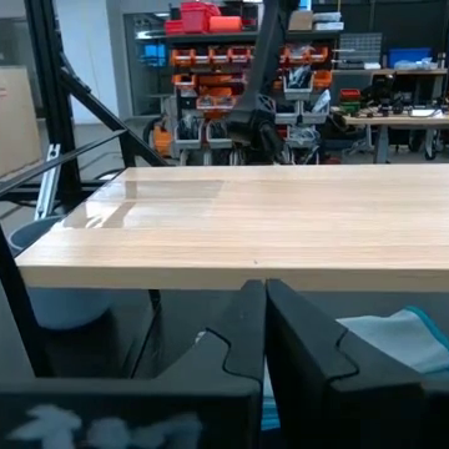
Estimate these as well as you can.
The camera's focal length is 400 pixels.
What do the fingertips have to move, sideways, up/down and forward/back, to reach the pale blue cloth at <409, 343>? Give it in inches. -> right: 5.8; down: 6.1; forward: 7.3
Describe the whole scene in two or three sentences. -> The view is of a workshop or lab, with a pale wooden tabletop across the middle and a pair of black gripper fingers in front of it. A light cloth with a teal edge lies below the tabletop on the right, and a black metal frame stands on the left. In the background are shelves with orange and red bins, and another workbench with equipment on it.
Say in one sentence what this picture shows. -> A bare, light wooden tabletop is seen past dark gripper fingers in a workshop, with shelves of colourful bins behind it.
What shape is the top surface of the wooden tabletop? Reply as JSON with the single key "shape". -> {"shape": "rectangular"}
